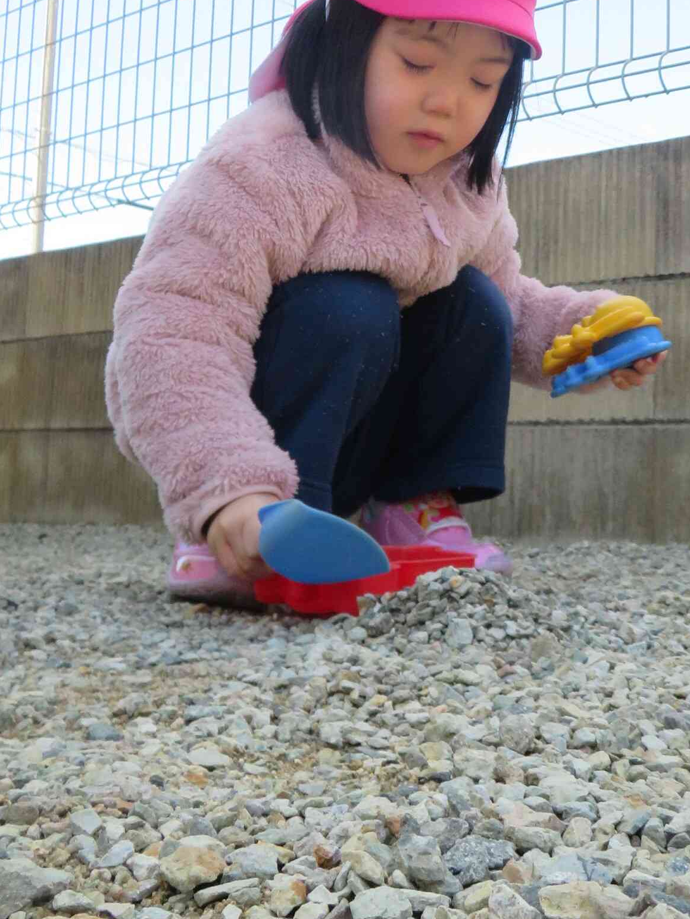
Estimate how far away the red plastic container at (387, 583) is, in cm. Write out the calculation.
Opposite edges: (261, 602), (472, 554)
Actual size ≈ 26.7 cm
Apparent size = √((472 - 261)² + (602 - 554)²) = 216 px
Focal length ≈ 1230 px
Depth = focal length · actual size / apparent size = 1230 · 26.7 / 216 = 152.0 cm
